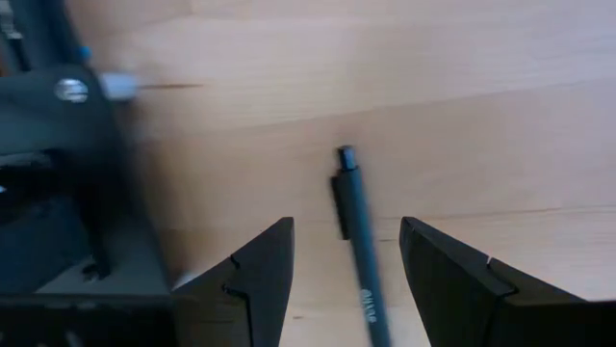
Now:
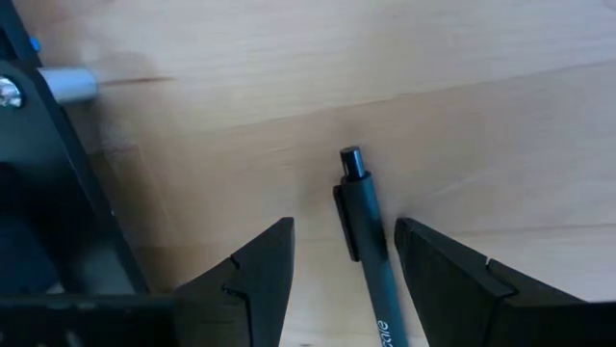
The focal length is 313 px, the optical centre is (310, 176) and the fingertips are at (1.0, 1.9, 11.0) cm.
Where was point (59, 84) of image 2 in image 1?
[108, 85]
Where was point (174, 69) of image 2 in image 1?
[203, 78]
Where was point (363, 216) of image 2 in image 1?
[353, 202]
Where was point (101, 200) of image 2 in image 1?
[138, 187]
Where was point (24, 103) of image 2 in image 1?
[87, 100]
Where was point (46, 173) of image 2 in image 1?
[92, 158]
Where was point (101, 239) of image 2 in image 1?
[133, 220]
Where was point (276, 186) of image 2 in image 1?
[282, 176]
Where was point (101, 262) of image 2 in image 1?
[131, 240]
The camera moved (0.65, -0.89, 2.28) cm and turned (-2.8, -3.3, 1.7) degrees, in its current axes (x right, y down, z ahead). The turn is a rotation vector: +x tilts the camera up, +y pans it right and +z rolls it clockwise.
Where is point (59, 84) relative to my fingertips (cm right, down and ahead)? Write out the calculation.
In image 1: (108, 85)
Lens distortion: small
Without the rotation = (108, 85) rotated by (2.8, 3.3, -1.7) degrees = (127, 77)
Parallax in x = 127 - 59 = 68 px
Pixels from centre = 127 - 310 = -183 px
Depth = (focal length * move right - pixels from centre * move ahead) / parallax = (313 * 0.65 - (-183) * 2.28) / 68 = (203.45 - (-417.24)) / 68 = 620.69 / 68 = 9.1 cm
Right of the camera = (x - centre x) * depth / focal length = (59 - 310) * 9.1 / 313 = -7.3 cm
Down from the camera = (y - centre y) * depth / focal length = (84 - 176) * 9.1 / 313 = -2.7 cm
From the fingertips = (right, down, depth) - fingertips = (-7.3, -2.7, 9.1) - (1.0, 1.9, 11.0) = (-8.3, -4.6, -1.9) cm
Between the fingers? no
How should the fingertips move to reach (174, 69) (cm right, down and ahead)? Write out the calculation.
In image 1: (203, 78)
Lens distortion: small
Without the rotation = (203, 78) rotated by (2.8, 3.3, -1.7) degrees = (218, 66)
Parallax in x = 218 - 174 = 44 px
Pixels from centre = 218 - 310 = -92 px
Depth = (focal length * move right - pixels from centre * move ahead) / parallax = (313 * 0.65 - (-92) * 2.28) / 44 = (203.45 - (-209.76)) / 44 = 413.21 / 44 = 9.4 cm
Right of the camera = (x - centre x) * depth / focal length = (174 - 310) * 9.4 / 313 = -4.1 cm
Down from the camera = (y - centre y) * depth / focal length = (69 - 176) * 9.4 / 313 = -3.2 cm
From the fingertips = (right, down, depth) - fingertips = (-4.1, -3.2, 9.4) - (1.0, 1.9, 11.0) = (-5.1, -5.1, -1.6) cm
Between the fingers? no
